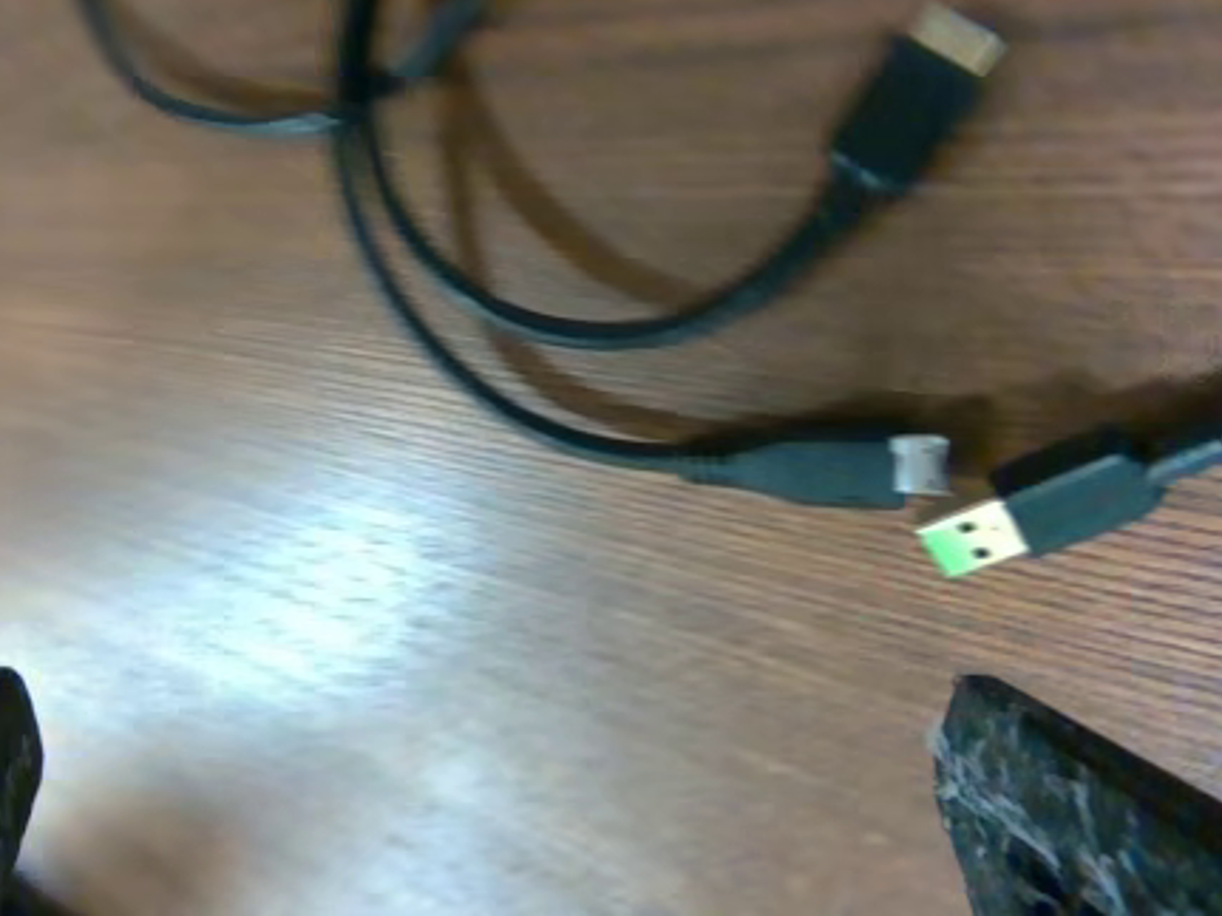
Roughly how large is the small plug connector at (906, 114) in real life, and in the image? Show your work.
Real span ≈ 2.9 cm
Endpoints: (862, 183), (967, 22)
Apparent span = √((967 - 862)² + (183 - 22)²) = 192 px
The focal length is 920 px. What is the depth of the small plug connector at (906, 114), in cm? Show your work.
Depth = focal length × real span / apparent span = 920 × 2.9 / 192 = 13.9 cm
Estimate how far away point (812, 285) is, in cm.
16.3
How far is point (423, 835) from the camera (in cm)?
24.0
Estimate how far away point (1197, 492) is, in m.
0.13
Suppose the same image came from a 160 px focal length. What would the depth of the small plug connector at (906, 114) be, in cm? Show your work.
Depth = focal length × real span / apparent span = 160 × 2.9 / 192 = 2.4 cm
